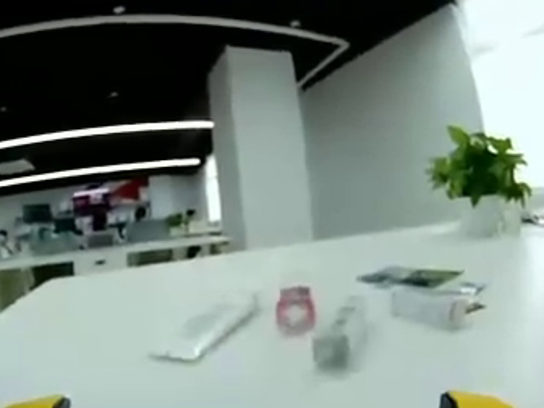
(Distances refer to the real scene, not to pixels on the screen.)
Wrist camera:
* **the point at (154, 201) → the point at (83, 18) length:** 10.7 feet
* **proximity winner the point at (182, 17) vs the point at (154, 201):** the point at (182, 17)
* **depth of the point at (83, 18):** 7.2 feet
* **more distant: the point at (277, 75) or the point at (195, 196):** the point at (195, 196)
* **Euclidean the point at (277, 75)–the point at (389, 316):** 10.8 feet
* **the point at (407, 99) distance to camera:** 9.6 feet
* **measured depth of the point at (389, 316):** 1.1 feet
